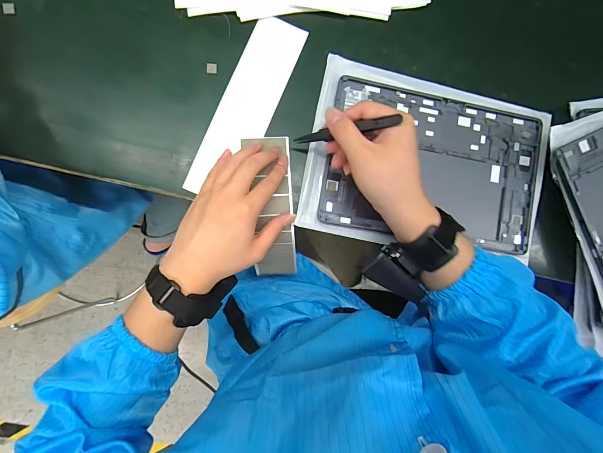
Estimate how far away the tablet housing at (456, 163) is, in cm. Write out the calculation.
Edge pixels: (327, 160), (533, 192)
Actual span ~ 24.7 cm
Apparent span = sqrt((533 - 327)**2 + (192 - 160)**2) = 208 px
Focal length ~ 320 px
Depth = focal length * actual span / apparent span = 320 * 24.7 / 208 = 38.0 cm
